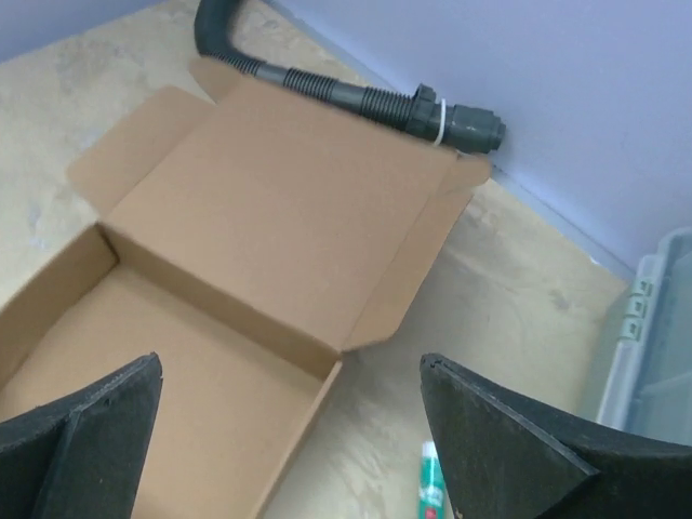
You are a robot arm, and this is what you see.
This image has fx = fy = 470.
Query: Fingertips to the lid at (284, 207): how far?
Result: 30.2 cm.
